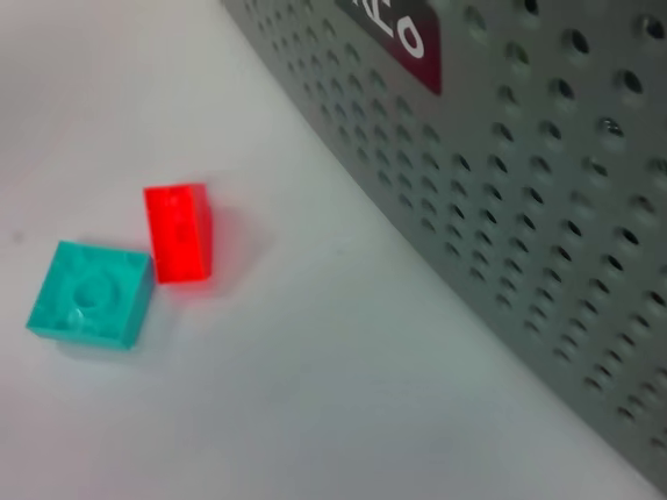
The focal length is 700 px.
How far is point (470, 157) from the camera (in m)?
0.149
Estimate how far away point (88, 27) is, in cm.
29.2
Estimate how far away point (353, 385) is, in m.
0.219
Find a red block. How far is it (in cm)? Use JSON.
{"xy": [179, 234], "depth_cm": 22.7}
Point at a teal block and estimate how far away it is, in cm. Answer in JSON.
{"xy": [91, 295], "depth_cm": 22.6}
